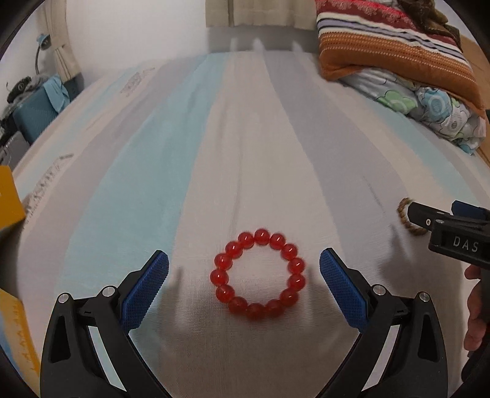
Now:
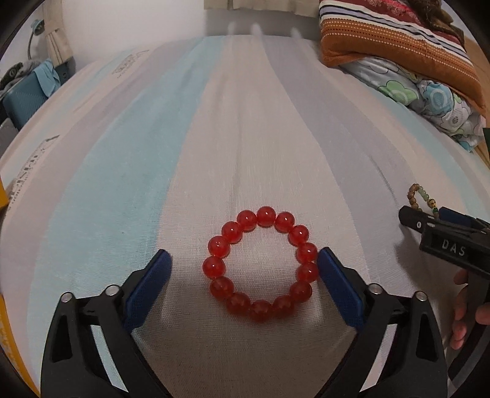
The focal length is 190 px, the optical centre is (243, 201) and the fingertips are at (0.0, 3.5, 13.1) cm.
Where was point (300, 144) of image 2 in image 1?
[295, 168]
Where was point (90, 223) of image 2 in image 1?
[111, 242]
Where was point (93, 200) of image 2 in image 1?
[113, 221]
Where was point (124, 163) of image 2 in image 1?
[140, 189]
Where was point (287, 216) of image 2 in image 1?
[279, 236]
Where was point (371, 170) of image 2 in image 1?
[361, 187]
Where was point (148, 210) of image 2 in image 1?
[164, 232]
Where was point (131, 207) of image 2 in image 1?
[148, 228]
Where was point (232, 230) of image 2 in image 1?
[233, 248]
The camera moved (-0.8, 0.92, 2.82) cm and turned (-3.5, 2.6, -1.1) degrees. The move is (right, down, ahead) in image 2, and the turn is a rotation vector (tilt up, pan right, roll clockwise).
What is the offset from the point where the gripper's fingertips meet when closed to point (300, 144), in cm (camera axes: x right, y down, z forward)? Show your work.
In image 1: (295, 168)
Lens distortion: too large to triangulate
Estimated depth: about 19.2 cm
Right of the camera: about 6.2 cm
Down from the camera: about -6.2 cm
Offset = (right, down, depth) - fingertips = (6.2, -6.2, 19.2) - (0.0, 3.5, 13.1) = (6.2, -9.7, 6.1) cm
Would closing now pinch that exact spot? no
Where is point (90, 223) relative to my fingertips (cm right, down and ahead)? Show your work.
In image 1: (111, 242)
Lens distortion: too large to triangulate
Estimated depth: about 12.6 cm
Right of the camera: about -13.5 cm
Down from the camera: about 2.0 cm
Offset = (right, down, depth) - fingertips = (-13.5, 2.0, 12.6) - (0.0, 3.5, 13.1) = (-13.5, -1.5, -0.5) cm
Would closing now pinch that exact spot? no
